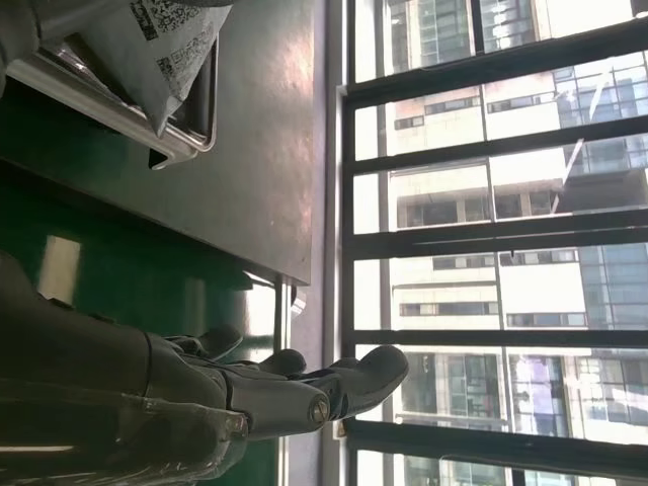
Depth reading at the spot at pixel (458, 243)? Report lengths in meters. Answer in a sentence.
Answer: The camera sees the spot at pixel (458, 243) at a depth of 2.25 metres.
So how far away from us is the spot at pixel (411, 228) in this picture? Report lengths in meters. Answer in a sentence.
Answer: From where the picture was taken, the spot at pixel (411, 228) is about 2.35 metres away.
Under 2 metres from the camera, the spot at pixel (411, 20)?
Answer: No.
